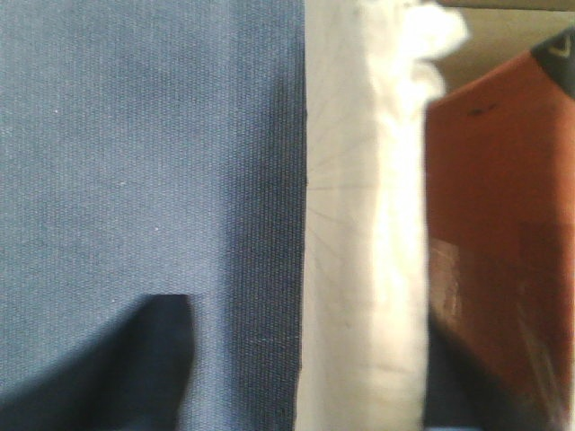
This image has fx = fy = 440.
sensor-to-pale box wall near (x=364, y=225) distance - 74 mm
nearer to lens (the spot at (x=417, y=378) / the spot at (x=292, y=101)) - the spot at (x=417, y=378)
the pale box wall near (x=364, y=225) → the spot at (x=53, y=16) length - 245 mm
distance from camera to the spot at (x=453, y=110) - 150 mm
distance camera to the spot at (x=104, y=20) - 246 mm
